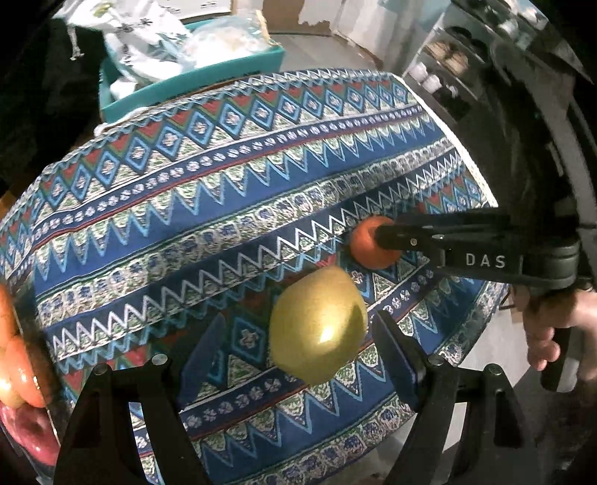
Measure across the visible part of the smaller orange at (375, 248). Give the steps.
Real size ≈ 4.1 cm
Edge pixels: (366, 218), (381, 268)
Size in pixels = √((381 − 366)² + (268 − 218)²) = 52 px
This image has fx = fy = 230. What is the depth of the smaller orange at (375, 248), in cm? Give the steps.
Distance = focal length × real size / size in pixels = 230 × 4.1 / 52 = 18.1 cm
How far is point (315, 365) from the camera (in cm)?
11.9
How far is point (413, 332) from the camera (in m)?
0.177
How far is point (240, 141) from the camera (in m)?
0.212
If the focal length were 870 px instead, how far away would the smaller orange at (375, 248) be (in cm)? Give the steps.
Distance = focal length × real size / size in pixels = 870 × 4.1 / 52 = 68.6 cm
